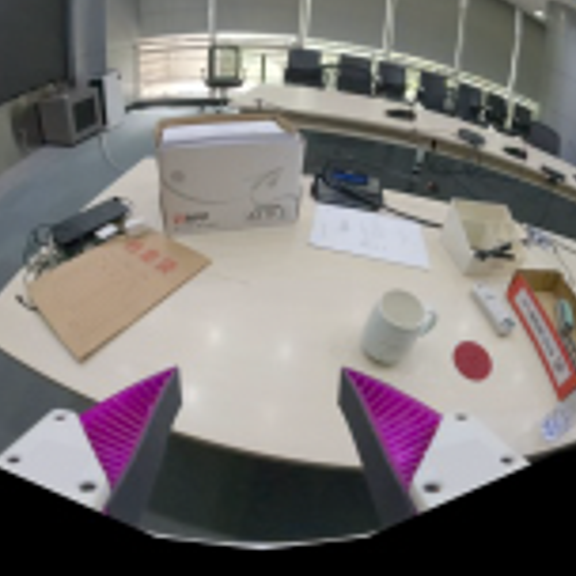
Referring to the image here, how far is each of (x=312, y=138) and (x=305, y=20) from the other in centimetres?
227.2

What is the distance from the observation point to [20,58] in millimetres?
1929

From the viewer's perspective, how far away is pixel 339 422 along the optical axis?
0.450m

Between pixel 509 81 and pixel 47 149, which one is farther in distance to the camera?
pixel 509 81

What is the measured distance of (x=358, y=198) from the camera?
902 millimetres

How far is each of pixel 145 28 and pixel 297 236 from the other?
522.1 cm

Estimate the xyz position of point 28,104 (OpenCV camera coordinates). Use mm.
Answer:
(-2981, -2024, 2444)

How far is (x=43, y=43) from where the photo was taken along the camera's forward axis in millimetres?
2151

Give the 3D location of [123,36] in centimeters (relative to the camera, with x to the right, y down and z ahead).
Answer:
(-229.3, -349.6, 319.2)

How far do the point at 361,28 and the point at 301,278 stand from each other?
515.7 centimetres

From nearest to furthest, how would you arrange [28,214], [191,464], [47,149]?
1. [191,464]
2. [28,214]
3. [47,149]

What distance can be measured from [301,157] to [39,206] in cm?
250.2

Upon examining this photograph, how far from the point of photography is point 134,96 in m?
4.069

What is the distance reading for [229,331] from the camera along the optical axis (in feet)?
1.813

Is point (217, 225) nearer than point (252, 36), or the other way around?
point (217, 225)

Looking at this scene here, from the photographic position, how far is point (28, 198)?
2.148 meters

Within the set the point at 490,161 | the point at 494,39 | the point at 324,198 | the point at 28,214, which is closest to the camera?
the point at 324,198

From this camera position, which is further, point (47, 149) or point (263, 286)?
point (47, 149)

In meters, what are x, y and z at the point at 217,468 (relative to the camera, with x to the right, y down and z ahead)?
(-0.246, 0.686, 1.091)

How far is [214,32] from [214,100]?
114.5cm

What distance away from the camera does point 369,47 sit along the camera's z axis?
4.048 meters

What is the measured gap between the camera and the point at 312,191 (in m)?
0.922

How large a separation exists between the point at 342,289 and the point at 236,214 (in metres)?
0.294
